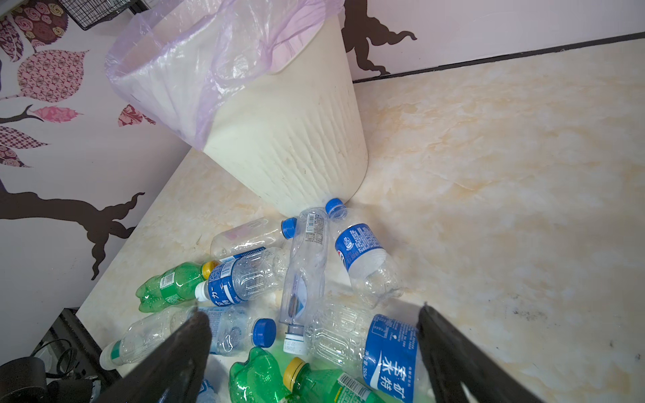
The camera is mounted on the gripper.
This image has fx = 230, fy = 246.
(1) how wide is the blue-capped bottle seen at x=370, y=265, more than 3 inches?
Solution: no
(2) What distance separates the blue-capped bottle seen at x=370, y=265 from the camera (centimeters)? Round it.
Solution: 27 centimeters
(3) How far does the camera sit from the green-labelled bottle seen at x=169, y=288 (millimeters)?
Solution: 387 millimeters
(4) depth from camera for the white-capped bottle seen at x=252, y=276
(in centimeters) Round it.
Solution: 33 centimeters
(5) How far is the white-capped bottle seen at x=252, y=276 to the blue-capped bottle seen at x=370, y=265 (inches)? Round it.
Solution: 7 inches
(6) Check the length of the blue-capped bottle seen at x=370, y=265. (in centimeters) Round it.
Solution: 15 centimeters
